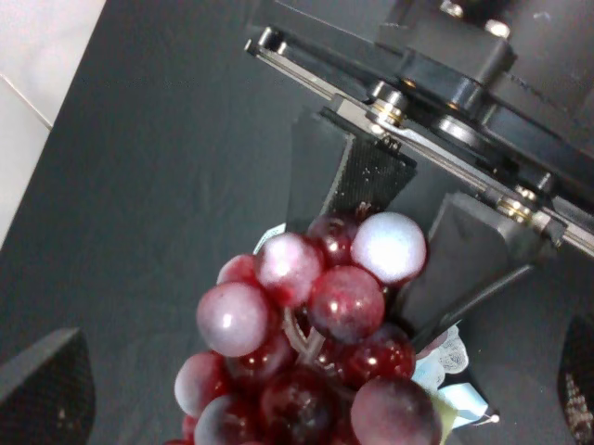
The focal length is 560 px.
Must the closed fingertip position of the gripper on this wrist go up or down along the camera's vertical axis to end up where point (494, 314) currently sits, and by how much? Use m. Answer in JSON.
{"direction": "down", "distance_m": 0.033}

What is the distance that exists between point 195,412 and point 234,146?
371 mm

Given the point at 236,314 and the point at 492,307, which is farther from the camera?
the point at 492,307

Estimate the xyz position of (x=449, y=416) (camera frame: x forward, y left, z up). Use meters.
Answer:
(0.236, -0.061, -0.079)

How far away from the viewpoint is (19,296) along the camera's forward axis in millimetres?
472

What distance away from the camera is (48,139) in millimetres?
528

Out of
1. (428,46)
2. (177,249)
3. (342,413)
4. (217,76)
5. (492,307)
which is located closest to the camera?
(342,413)

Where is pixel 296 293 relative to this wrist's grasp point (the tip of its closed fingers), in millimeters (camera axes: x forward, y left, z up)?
(7, 5, 14)

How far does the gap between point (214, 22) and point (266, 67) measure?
0.079m

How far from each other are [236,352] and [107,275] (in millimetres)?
363

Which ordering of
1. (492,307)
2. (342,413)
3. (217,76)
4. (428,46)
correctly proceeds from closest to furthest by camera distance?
1. (342,413)
2. (428,46)
3. (492,307)
4. (217,76)

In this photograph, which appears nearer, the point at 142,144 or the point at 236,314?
the point at 236,314

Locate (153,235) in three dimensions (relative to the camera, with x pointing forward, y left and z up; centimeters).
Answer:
(47.0, 12.4, -0.8)

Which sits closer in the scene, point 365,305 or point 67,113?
point 365,305

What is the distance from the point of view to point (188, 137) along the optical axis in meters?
0.503

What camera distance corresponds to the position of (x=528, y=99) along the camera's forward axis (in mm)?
123

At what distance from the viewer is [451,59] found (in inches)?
4.84

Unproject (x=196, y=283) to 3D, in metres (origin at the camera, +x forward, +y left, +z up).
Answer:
(0.448, 0.084, -0.046)

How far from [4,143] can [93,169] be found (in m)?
0.092

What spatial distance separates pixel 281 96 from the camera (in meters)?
0.504

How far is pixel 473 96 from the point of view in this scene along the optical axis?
0.397 ft

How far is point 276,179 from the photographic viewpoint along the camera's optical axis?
473 mm

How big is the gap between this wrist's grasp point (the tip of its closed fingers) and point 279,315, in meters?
0.017

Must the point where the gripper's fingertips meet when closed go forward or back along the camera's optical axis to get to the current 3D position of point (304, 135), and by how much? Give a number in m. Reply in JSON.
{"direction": "forward", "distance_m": 0.036}

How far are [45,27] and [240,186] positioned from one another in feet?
0.812

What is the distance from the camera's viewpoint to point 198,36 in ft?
1.789

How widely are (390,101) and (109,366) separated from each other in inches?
14.28
